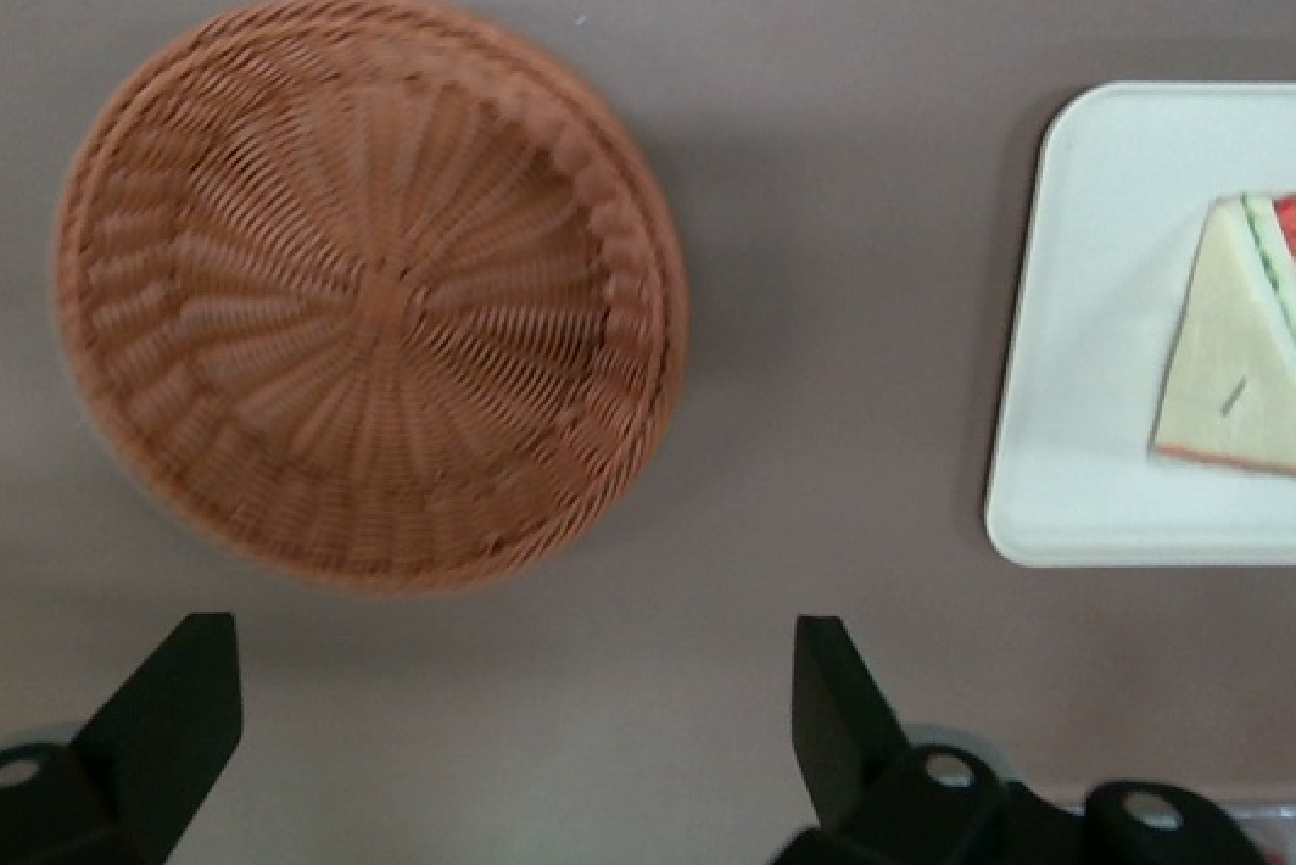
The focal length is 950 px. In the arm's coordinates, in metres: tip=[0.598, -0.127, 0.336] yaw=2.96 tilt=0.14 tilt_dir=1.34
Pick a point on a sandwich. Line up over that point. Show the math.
Sandwich: at (1265, 344)
Going straight down, the gripper lands at: (568, 240)
Error right in the image ≈ 0.326 m
Error up in the image ≈ -0.044 m
Image right, in the arm's axes = (cos(yaw), sin(yaw)) = (cos(2.96), sin(2.96)) = (-0.984, 0.181)
Image up, in the arm's axes = (-sin(yaw), cos(yaw)) = (-0.181, -0.984)
Move = error right * image right + error up * image up = 0.326 * (-0.984, 0.181) + (-0.044) * (-0.181, -0.984) = (-0.313, 0.102) m
Target = tip + move = (0.598, -0.127) + (-0.313, 0.102) = (0.285, -0.025) m
Length of the move = sqrt((-0.313)^2 + 0.102^2) = 0.329 m
Lined up to begin with (within 0.02 m)? 0.329 >= 0.02, so no
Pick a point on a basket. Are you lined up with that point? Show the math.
Basket: at (369, 291)
Going straight down, the gripper lands at: (568, 240)
Error right in the image ≈ -0.103 m
Error up in the image ≈ -0.026 m
Image right, in the arm's axes = (cos(yaw), sin(yaw)) = (cos(2.96), sin(2.96)) = (-0.984, 0.181)
Image up, in the arm's axes = (-sin(yaw), cos(yaw)) = (-0.181, -0.984)
Move = error right * image right + error up * image up = -0.103 * (-0.984, 0.181) + (-0.026) * (-0.181, -0.984) = (0.106, 0.007) m
Target = tip + move = (0.598, -0.127) + (0.106, 0.007) = (0.704, -0.120) m
Length of the move = sqrt(0.106^2 + 0.007^2) = 0.106 m
Lined up (within 0.02 m)? 0.106 >= 0.02, so no
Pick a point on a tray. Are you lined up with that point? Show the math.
Tray: at (1075, 339)
Going straight down, the gripper lands at: (568, 240)
Error right in the image ≈ 0.266 m
Error up in the image ≈ -0.060 m
Image right, in the arm's axes = (cos(yaw), sin(yaw)) = (cos(2.96), sin(2.96)) = (-0.984, 0.181)
Image up, in the arm's axes = (-sin(yaw), cos(yaw)) = (-0.181, -0.984)
Move = error right * image right + error up * image up = 0.266 * (-0.984, 0.181) + (-0.060) * (-0.181, -0.984) = (-0.251, 0.107) m
Target = tip + move = (0.598, -0.127) + (-0.251, 0.107) = (0.347, -0.020) m
Length of the move = sqrt((-0.251)^2 + 0.107^2) = 0.273 m
Lined up (within 0.02 m)? 0.273 >= 0.02, so no
